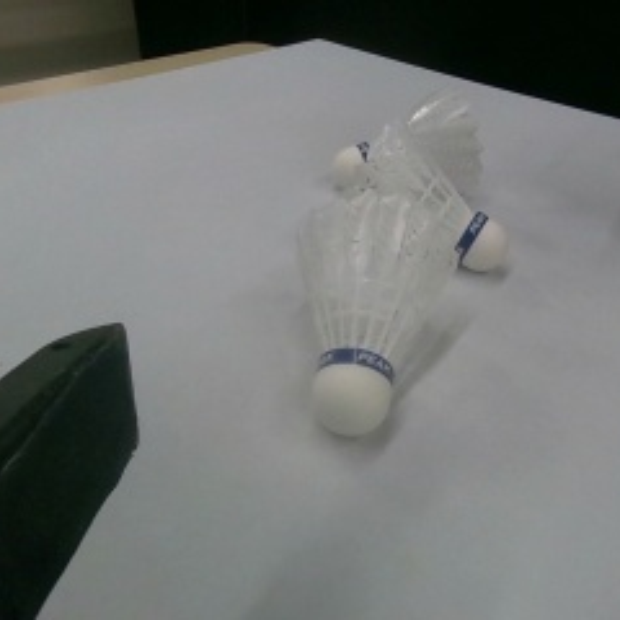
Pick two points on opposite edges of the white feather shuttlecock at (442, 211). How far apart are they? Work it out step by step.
Actual span ≈ 8.1 cm
Opposite edges: (374, 142), (495, 266)
Span in the image = √((495 - 374)² + (266 - 142)²) = 173 px
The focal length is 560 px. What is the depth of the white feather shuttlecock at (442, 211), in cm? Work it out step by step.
Distance = focal length · actual span / span in the image = 560 · 8.1 / 173 = 26.2 cm
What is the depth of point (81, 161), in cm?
32.7
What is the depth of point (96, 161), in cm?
32.9
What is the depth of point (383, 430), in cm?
19.3
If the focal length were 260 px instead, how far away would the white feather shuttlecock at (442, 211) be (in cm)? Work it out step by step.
Distance = focal length · actual span / span in the image = 260 · 8.1 / 173 = 12.2 cm
